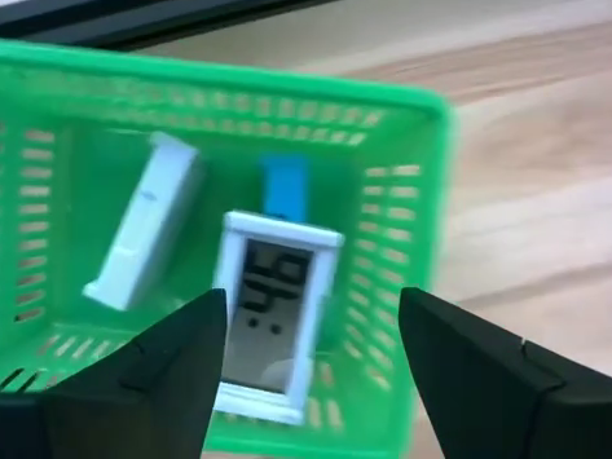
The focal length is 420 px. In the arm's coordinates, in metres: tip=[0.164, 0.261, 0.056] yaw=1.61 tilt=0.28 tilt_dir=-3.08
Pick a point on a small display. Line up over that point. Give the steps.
Small display: pixel (273, 310)
Going straight down, the gripper lands at: (312, 290)
Error right in the picture ~ -0.012 m
Error up in the picture ~ -0.007 m
Picture right, in the arm's axes = (cos(yaw), sin(yaw)) = (cos(1.61), sin(1.61)) = (-0.039, 0.999)
Picture up, in the arm's axes = (-sin(yaw), cos(yaw)) = (-0.999, -0.039)
Move = error right * picture right + error up * picture up = -0.012 * (-0.039, 0.999) + (-0.007) * (-0.999, -0.039) = (0.007, -0.012) m
New position = tip + move = (0.164, 0.261) + (0.007, -0.012) = (0.171, 0.249) m
Length of the move = sqrt(0.007**2 + (-0.012)**2) = 0.014 m
Lined up already (within 0.02 m)? 0.014 < 0.02, so yes
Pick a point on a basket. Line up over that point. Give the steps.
Basket: pixel (184, 71)
Going straight down, the gripper lands at: (312, 290)
Error right in the picture ~ -0.036 m
Error up in the picture ~ 0.062 m
Picture right, in the arm's axes = (cos(yaw), sin(yaw)) = (cos(1.61), sin(1.61)) = (-0.039, 0.999)
Picture up, in the arm's axes = (-sin(yaw), cos(yaw)) = (-0.999, -0.039)
Move = error right * picture right + error up * picture up = -0.036 * (-0.039, 0.999) + 0.062 * (-0.999, -0.039) = (-0.061, -0.038) m
New position = tip + move = (0.164, 0.261) + (-0.061, -0.038) = (0.103, 0.223) m
Length of the move = sqrt((-0.061)**2 + (-0.038)**2) = 0.072 m
Lined up already (within 0.02 m)? 0.072 >= 0.02, so no
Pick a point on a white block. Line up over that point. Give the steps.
White block: pixel (141, 225)
Going straight down, the gripper lands at: (312, 290)
Error right in the picture ~ -0.056 m
Error up in the picture ~ 0.019 m
Picture right, in the arm's axes = (cos(yaw), sin(yaw)) = (cos(1.61), sin(1.61)) = (-0.039, 0.999)
Picture up, in the arm's axes = (-sin(yaw), cos(yaw)) = (-0.999, -0.039)
Move = error right * picture right + error up * picture up = -0.056 * (-0.039, 0.999) + 0.019 * (-0.999, -0.039) = (-0.017, -0.057) m
New position = tip + move = (0.164, 0.261) + (-0.017, -0.057) = (0.147, 0.204) m
Length of the move = sqrt((-0.017)**2 + (-0.057)**2) = 0.059 m
Lined up already (within 0.02 m)? 0.059 >= 0.02, so no
